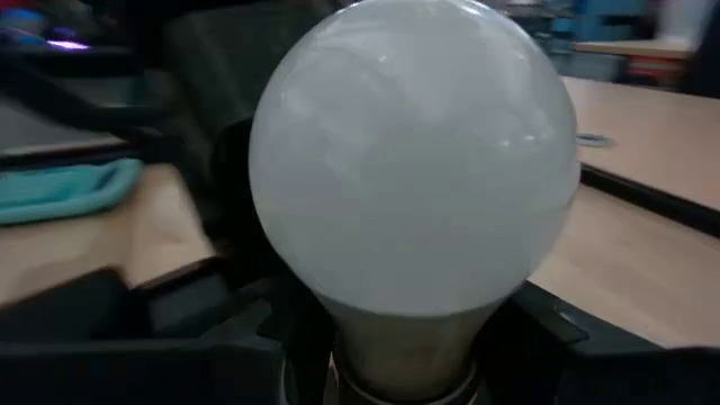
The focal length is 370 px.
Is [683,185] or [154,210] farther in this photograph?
[683,185]

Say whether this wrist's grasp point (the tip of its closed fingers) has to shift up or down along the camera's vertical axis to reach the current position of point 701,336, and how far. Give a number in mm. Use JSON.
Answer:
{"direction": "down", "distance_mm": 71}

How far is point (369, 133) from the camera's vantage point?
5.3cm

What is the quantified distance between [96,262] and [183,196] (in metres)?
0.131

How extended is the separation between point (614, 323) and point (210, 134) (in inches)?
11.50

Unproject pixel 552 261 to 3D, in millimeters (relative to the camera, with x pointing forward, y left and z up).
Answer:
(326, -169, -50)

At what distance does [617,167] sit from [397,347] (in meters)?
0.581

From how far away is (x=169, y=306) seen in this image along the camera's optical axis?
0.359 ft

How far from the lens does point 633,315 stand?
0.268m

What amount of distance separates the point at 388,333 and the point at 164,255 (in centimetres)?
32.6

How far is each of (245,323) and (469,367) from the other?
0.054 metres

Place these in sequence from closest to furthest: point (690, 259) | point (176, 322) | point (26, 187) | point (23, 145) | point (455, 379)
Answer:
1. point (455, 379)
2. point (176, 322)
3. point (690, 259)
4. point (26, 187)
5. point (23, 145)

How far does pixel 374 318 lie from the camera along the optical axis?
6.1 cm

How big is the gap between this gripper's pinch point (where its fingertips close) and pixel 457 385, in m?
0.035

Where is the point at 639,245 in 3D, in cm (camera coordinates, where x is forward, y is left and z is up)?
(34.8, -26.3, -3.8)

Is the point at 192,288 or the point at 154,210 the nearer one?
the point at 192,288

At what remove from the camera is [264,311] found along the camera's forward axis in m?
0.070

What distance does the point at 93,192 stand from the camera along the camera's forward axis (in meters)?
0.399

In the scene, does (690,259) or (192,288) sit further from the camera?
(690,259)

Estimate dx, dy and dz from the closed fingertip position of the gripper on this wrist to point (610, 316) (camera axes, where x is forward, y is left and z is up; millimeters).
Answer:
(157, -170, -62)

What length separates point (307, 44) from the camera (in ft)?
0.197

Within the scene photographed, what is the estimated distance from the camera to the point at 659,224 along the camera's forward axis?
15.11 inches

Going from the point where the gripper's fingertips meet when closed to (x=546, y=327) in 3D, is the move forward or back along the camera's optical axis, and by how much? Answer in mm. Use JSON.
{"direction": "back", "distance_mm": 46}

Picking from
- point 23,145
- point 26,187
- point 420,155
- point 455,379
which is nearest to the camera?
point 420,155

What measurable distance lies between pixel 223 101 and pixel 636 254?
14.92 inches

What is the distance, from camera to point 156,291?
0.366ft

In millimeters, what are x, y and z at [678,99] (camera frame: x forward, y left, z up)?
(938, -811, 271)
